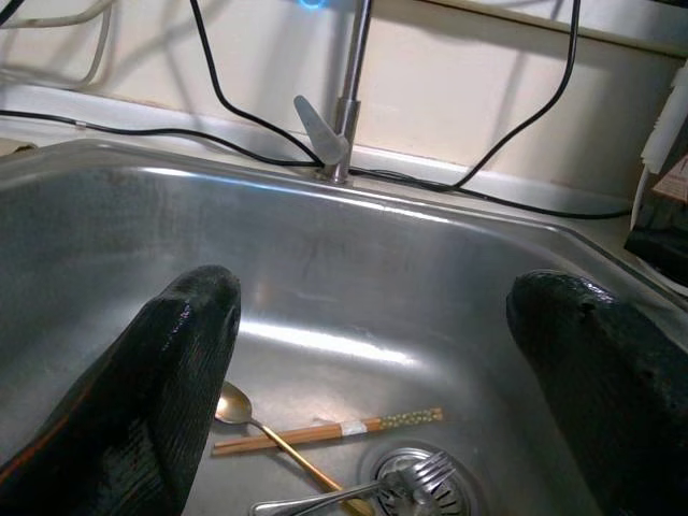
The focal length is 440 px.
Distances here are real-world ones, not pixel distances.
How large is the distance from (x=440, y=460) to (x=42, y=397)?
13.73 inches

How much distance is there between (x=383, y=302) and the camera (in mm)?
495

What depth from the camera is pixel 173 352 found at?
0.066 meters

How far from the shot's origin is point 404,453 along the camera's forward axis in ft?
1.330

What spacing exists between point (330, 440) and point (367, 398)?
0.234ft

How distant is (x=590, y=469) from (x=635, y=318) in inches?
1.02

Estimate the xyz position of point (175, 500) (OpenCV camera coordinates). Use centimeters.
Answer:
(-2.6, 4.0, 6.9)

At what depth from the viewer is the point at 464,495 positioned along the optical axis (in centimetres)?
37.9

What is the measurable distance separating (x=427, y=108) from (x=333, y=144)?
153 mm

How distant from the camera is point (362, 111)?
0.531m

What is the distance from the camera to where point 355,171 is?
53.6 cm

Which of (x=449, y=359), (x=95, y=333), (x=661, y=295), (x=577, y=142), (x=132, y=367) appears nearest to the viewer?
(x=132, y=367)

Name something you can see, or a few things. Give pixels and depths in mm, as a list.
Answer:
- fork (345,495): 357 mm

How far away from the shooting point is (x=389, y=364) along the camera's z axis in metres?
0.495

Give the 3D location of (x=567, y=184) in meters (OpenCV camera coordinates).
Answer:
(0.289, -0.085, 0.564)

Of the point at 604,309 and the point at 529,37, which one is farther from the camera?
the point at 529,37

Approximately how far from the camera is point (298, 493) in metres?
0.353

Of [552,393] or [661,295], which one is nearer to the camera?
[552,393]
